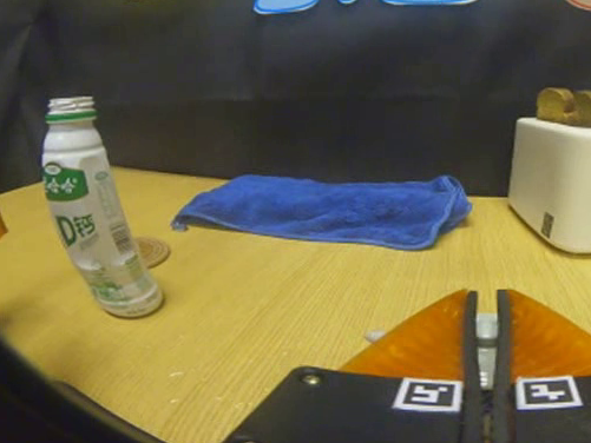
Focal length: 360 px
the blue towel at (324, 211) camera distance:
18 inches
range to the lid knob at (485, 330):
4 inches
the surface at (191, 143) observed depth:
29 inches
Euclidean distance the blue towel at (324, 211) to the surface at (363, 167):
7 inches
the white toaster at (590, 184) camera distance:
10 inches
d(the lid knob at (485, 330), the surface at (181, 77)):
31 inches
farther item, the surface at (319, 108) vs the surface at (181, 77):
The surface at (181, 77)
